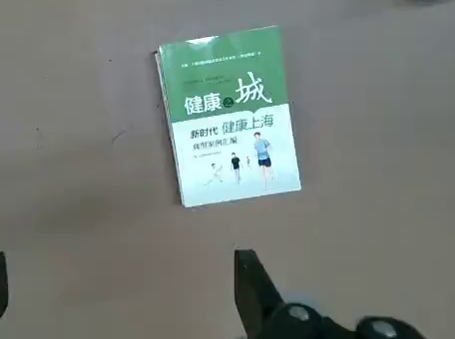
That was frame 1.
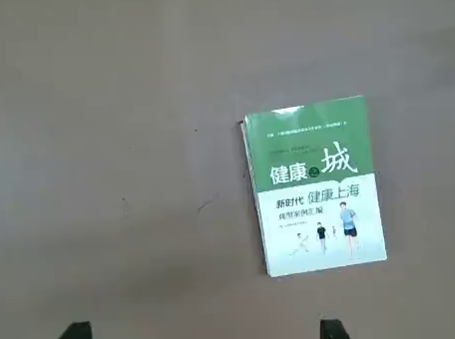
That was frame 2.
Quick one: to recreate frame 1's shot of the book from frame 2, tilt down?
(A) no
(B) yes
(B) yes
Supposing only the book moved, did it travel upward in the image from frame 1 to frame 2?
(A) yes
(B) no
(B) no
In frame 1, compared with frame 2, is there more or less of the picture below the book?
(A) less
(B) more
(B) more
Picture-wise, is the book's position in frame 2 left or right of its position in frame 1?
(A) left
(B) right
(B) right
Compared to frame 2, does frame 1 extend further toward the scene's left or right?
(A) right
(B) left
(A) right
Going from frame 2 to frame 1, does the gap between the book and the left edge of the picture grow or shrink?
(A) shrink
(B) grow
(A) shrink
